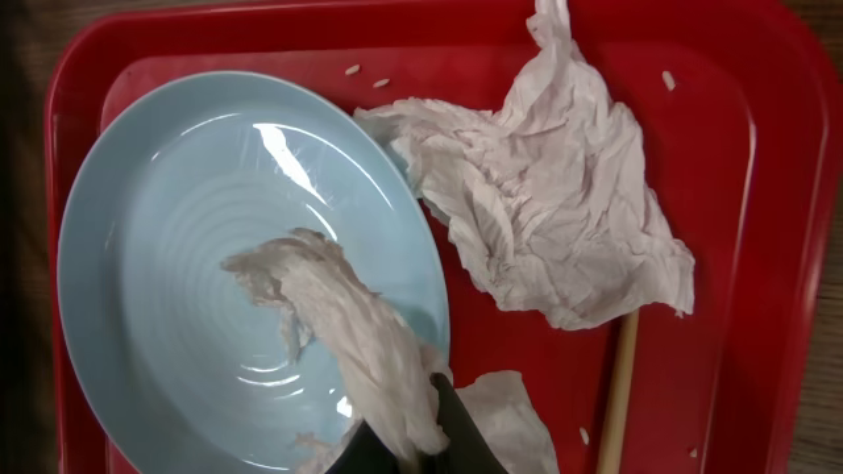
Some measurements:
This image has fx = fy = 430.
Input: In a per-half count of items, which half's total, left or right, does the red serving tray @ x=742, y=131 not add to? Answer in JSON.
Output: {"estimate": "left"}
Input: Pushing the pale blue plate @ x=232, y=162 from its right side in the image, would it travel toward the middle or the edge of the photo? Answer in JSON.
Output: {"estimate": "the edge"}
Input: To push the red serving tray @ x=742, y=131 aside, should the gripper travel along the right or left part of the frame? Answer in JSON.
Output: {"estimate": "right"}
